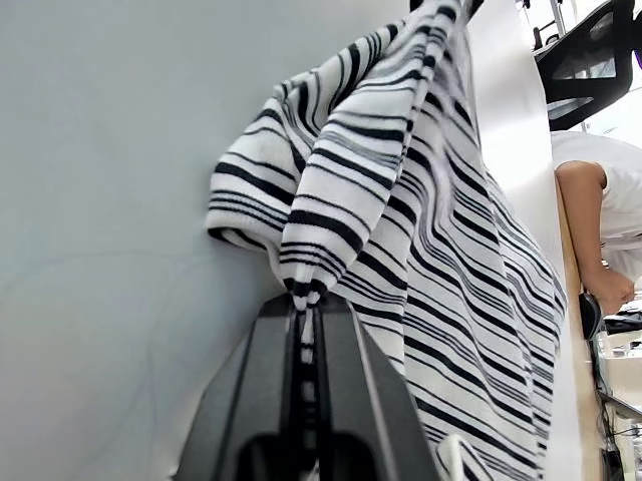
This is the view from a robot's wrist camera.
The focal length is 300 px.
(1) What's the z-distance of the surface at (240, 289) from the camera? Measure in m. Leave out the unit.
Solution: 0.09
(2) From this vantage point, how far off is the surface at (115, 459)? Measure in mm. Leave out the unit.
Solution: 71
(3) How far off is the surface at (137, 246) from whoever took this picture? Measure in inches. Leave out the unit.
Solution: 3
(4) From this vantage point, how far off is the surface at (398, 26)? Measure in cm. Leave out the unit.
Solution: 12
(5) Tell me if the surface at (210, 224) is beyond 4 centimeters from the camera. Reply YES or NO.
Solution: YES
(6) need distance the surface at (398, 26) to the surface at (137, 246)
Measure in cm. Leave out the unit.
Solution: 13
